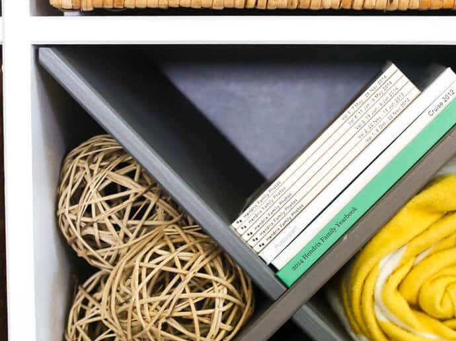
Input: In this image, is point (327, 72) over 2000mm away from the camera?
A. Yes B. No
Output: B
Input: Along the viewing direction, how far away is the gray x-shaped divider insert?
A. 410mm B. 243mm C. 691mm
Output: C
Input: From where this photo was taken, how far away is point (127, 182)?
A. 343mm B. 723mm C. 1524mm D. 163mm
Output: B
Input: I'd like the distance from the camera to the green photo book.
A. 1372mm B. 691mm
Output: B
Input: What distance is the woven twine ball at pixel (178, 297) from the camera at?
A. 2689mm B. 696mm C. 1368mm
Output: B
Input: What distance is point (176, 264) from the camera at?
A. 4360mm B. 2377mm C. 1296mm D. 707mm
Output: D
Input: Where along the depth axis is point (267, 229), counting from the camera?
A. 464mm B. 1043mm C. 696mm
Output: C
